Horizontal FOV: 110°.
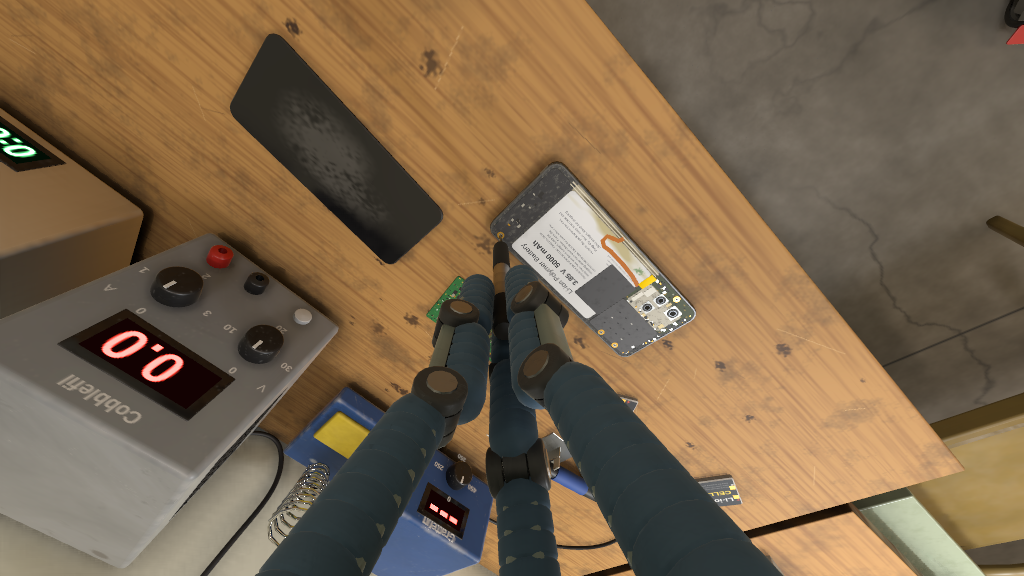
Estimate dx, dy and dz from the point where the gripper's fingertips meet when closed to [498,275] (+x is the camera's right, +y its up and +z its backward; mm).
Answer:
(-3, 14, -20)

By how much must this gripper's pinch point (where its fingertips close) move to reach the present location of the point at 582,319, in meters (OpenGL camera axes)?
(0.061, -0.017, -0.122)

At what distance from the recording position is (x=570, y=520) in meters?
0.446

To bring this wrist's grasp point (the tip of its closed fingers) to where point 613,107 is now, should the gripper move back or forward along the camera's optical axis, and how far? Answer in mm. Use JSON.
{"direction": "forward", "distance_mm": 50}

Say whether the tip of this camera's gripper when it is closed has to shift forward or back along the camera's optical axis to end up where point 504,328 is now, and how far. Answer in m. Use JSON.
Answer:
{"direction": "back", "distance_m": 0.021}

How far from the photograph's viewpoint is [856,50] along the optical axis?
74.8 cm

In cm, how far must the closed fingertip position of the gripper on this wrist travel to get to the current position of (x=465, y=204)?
12.2

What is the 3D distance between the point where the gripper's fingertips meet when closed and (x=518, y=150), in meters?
0.122

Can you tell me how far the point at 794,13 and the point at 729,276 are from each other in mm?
843

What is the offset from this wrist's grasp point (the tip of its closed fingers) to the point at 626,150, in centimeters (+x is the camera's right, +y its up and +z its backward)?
(7.7, 9.5, -6.1)

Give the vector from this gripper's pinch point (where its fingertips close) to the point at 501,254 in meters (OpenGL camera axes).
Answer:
(-0.002, 0.028, -0.046)

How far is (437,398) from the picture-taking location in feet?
0.299

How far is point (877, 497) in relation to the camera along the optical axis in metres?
0.407

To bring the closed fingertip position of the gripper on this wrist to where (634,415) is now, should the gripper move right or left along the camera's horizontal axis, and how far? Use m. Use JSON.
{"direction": "right", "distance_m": 0.028}

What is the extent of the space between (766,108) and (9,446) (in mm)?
1186

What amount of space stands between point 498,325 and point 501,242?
0.099 meters

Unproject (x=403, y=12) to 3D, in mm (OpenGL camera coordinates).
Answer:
(-63, 161, -211)

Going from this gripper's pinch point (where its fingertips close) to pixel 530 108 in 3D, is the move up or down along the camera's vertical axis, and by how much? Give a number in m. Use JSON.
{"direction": "up", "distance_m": 0.120}

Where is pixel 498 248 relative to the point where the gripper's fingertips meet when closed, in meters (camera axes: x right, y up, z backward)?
(-0.004, 0.032, -0.057)

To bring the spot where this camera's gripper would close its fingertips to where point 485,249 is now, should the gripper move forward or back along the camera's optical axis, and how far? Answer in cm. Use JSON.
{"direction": "forward", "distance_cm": 11.2}
